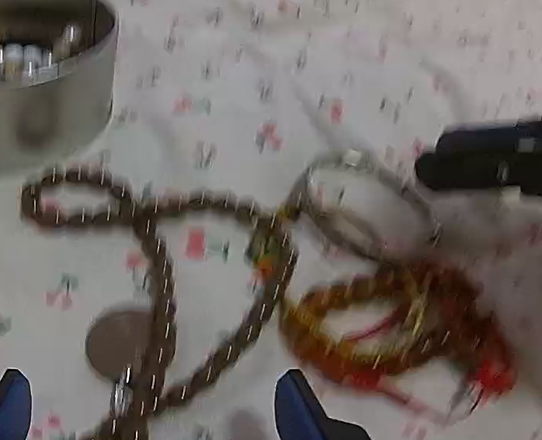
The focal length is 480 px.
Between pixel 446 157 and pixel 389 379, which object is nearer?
pixel 389 379

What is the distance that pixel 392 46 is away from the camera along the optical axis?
0.33 metres

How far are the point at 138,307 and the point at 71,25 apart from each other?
147 millimetres

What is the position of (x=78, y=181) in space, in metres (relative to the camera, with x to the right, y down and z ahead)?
(-0.078, -0.017, 0.185)

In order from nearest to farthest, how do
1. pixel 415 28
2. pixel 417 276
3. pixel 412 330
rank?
pixel 412 330 < pixel 417 276 < pixel 415 28

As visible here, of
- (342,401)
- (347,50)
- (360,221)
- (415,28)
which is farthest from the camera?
(415,28)

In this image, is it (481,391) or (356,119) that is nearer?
(481,391)

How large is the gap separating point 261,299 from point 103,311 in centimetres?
5.7

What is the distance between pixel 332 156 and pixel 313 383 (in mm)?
119

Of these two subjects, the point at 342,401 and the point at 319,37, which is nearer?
the point at 342,401

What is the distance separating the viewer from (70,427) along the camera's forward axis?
0.12m

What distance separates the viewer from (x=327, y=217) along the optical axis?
0.21m

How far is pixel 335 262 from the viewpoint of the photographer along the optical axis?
7.69 inches

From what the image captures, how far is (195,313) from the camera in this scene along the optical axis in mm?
165

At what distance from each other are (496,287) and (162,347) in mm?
151

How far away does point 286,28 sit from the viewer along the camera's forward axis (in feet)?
1.03

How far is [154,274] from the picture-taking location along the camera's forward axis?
171 millimetres

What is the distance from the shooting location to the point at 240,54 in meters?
0.27

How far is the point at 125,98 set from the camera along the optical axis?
22.6 cm

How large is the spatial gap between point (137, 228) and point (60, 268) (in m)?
0.04

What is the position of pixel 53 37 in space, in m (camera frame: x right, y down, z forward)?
(-0.104, -0.095, 0.212)

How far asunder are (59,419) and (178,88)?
17.2cm

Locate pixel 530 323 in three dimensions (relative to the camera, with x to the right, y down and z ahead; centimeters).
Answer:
(11.7, 4.1, 18.6)
